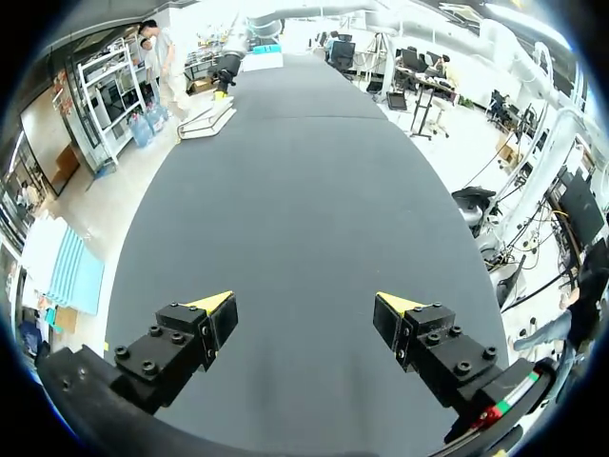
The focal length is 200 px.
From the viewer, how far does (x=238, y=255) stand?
283 mm

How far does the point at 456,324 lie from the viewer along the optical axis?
8.18 inches

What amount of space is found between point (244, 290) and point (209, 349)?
0.608 feet

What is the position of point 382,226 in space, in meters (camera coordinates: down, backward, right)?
(0.000, -0.311, 0.126)

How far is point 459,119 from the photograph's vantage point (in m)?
2.687

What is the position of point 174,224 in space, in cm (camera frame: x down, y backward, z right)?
(-0.4, -31.8, -24.0)

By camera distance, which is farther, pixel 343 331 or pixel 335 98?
pixel 335 98

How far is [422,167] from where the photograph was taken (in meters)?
0.408

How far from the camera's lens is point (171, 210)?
1.107ft

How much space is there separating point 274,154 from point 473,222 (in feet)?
3.874

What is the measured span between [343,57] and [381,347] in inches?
165.38

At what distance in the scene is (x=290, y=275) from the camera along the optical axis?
26.6cm

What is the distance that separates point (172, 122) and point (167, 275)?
3807 mm

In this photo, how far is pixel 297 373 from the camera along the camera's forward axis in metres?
0.190

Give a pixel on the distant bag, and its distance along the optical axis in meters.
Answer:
(210, 116), 0.475 meters

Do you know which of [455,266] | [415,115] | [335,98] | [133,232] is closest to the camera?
[455,266]

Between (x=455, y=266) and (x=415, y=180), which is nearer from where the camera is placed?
(x=455, y=266)

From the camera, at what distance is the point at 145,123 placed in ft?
6.769
